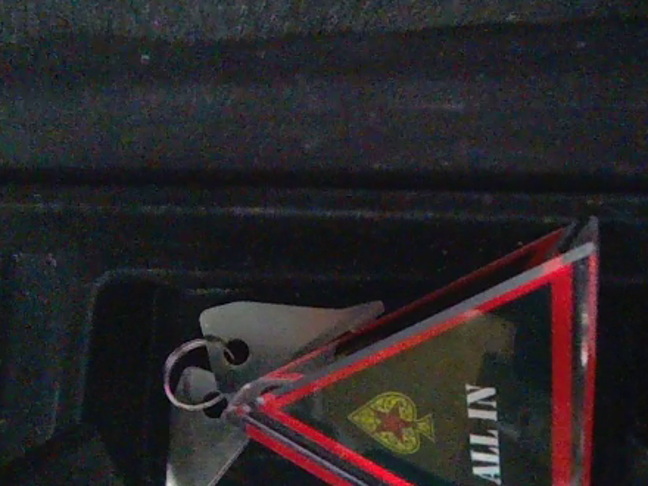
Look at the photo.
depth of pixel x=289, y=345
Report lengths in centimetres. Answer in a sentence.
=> In camera coordinates, pixel x=289, y=345 has a depth of 10.8 centimetres.
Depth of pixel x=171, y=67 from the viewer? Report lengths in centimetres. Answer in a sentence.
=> The depth of pixel x=171, y=67 is 8.2 centimetres.
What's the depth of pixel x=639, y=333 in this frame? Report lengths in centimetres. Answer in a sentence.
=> The z-distance from the camera to pixel x=639, y=333 is 9.6 centimetres.
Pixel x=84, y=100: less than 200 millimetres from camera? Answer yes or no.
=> Yes.
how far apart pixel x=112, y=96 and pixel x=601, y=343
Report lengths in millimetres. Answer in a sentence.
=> distance from pixel x=112, y=96 to pixel x=601, y=343 is roughly 88 millimetres
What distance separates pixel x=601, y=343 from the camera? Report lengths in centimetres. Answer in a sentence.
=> Pixel x=601, y=343 is at a depth of 9.7 centimetres.
